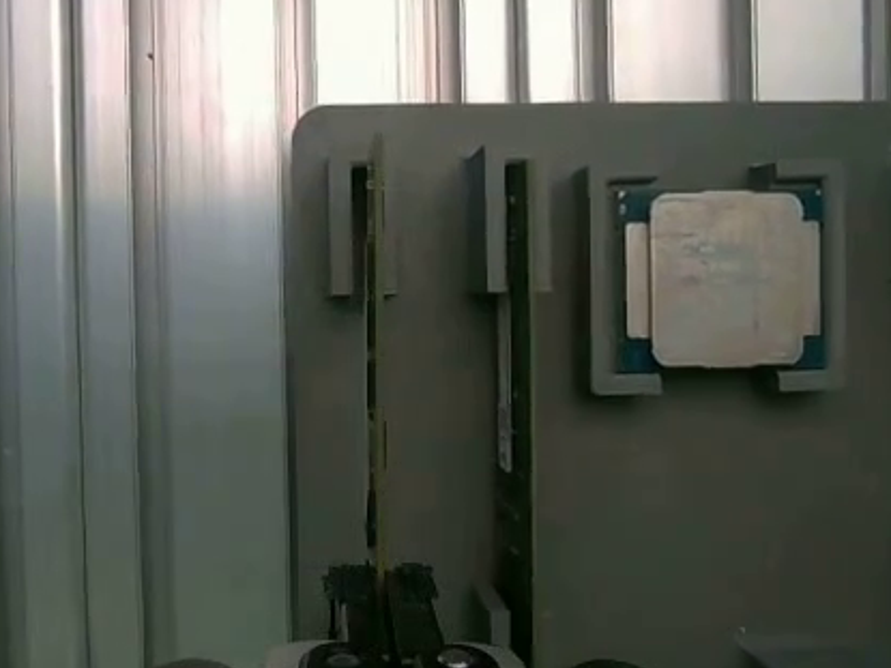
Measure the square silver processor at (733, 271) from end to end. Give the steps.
True size ≈ 4.3 cm
Edge pixels: (733, 192), (733, 368)
Size in pixels = 368 - 192 = 176 px
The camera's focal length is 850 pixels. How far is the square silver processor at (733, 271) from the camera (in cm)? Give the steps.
Distance = focal length × true size / size in pixels = 850 × 4.3 / 176 = 20.8 cm
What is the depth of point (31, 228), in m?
0.22
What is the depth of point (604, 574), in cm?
21.9
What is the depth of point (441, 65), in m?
0.23
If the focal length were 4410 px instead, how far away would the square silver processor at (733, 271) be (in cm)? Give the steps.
Distance = focal length × true size / size in pixels = 4410 × 4.3 / 176 = 107.7 cm
